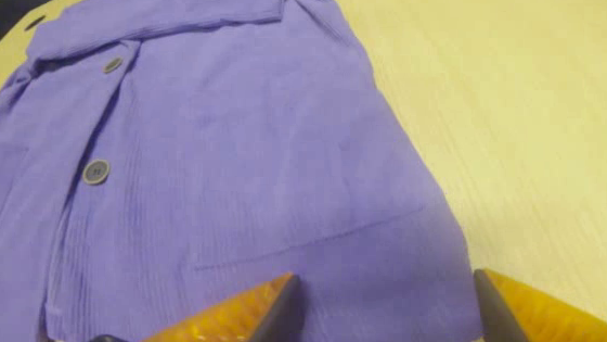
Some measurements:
What's the range from the camera to pixel (566,174) (meters)? Tell me briefly.
Answer: The camera sees pixel (566,174) at a depth of 0.152 m.
What's the range from the camera to pixel (119,187) (meters)? Tell me briefly.
Answer: The camera sees pixel (119,187) at a depth of 0.185 m.
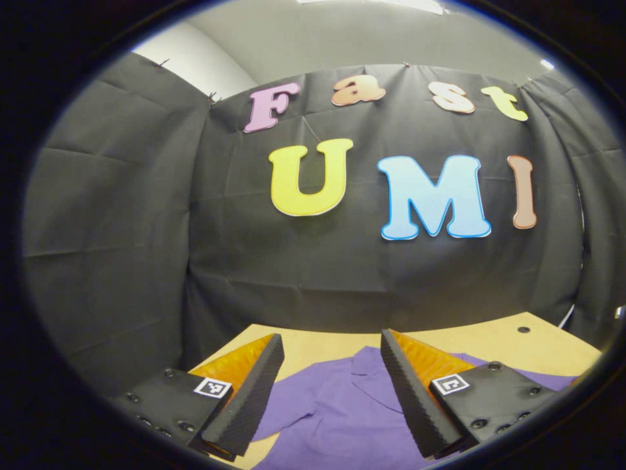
What's the range from the camera to pixel (366,95) (meters)? Tell me briefly.
Answer: The camera sees pixel (366,95) at a depth of 0.813 m.
What's the range from the camera to the collar at (371,375) (meters)? Tell me briefly.
Answer: The camera sees the collar at (371,375) at a depth of 0.410 m.
